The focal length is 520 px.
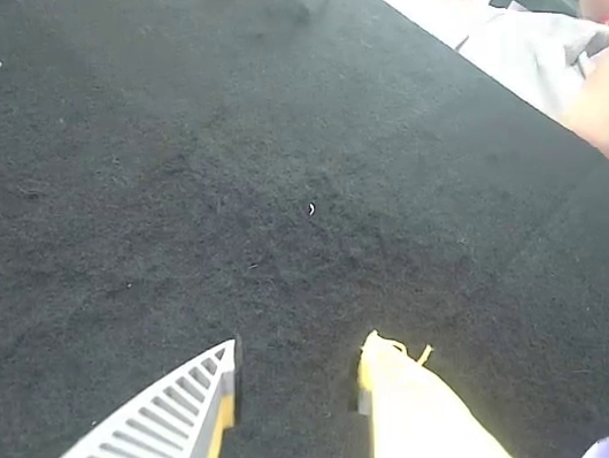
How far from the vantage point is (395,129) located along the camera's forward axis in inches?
12.47

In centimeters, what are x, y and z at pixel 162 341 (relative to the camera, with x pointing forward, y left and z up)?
(20.1, 5.5, -4.4)

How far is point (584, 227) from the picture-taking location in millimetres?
321

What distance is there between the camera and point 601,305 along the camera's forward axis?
0.945ft

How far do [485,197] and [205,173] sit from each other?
0.162 metres

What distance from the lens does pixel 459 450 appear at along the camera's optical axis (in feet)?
0.289

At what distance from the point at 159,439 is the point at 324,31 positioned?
318 millimetres

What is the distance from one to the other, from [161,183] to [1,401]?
4.34 inches

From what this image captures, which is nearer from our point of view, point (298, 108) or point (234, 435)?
point (234, 435)

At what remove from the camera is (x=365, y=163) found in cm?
29.2

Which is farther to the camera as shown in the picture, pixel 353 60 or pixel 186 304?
pixel 353 60

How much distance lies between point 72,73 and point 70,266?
114mm

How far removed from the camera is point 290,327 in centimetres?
22.0

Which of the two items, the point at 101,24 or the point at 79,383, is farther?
the point at 101,24

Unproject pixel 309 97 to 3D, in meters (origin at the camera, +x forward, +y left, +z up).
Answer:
(0.308, -0.003, 0.078)

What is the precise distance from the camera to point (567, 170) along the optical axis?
348 mm

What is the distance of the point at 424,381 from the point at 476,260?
0.604ft

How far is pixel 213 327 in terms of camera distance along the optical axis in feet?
0.690

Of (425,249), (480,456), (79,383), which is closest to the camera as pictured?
(480,456)

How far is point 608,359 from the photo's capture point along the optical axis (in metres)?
0.268

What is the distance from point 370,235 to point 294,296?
0.057 meters

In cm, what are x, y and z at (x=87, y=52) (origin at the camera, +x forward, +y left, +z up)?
(27.8, 11.8, 9.6)

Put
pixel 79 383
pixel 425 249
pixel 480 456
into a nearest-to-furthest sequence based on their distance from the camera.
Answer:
pixel 480 456 < pixel 79 383 < pixel 425 249
